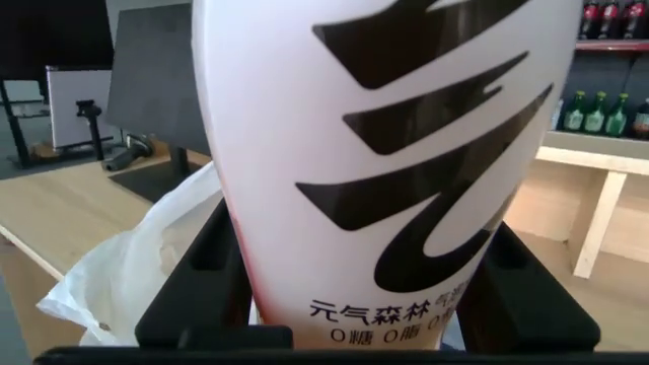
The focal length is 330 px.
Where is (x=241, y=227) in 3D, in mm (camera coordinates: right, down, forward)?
(-17, 10, 70)

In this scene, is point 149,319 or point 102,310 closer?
point 149,319

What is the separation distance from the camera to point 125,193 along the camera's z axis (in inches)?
27.95

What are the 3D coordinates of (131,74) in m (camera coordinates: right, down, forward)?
(-0.454, -0.254, 0.786)

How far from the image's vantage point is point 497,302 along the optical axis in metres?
0.074

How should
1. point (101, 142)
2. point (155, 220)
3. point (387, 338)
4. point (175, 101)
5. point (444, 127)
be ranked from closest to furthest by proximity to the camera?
point (444, 127)
point (387, 338)
point (155, 220)
point (175, 101)
point (101, 142)

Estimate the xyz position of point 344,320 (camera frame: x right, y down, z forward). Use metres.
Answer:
(0.005, 0.031, 0.073)

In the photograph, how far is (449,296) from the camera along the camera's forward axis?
0.076 m

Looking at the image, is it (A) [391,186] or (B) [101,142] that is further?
(B) [101,142]

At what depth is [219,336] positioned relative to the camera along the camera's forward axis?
0.205 feet

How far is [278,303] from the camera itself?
0.077m

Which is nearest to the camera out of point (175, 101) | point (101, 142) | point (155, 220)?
point (155, 220)

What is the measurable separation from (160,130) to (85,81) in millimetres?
579

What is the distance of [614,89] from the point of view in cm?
173.5

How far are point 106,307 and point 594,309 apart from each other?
0.555 m

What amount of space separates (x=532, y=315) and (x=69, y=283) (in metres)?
0.368

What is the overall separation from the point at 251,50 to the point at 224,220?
6.2cm

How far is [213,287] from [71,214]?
0.693 m

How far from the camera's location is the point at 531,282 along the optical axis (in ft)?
0.252

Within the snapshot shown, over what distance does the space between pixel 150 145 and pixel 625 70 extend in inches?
86.37

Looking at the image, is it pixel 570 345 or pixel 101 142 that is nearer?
pixel 570 345

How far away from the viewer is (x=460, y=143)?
0.173 ft

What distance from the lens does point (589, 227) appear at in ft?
1.505
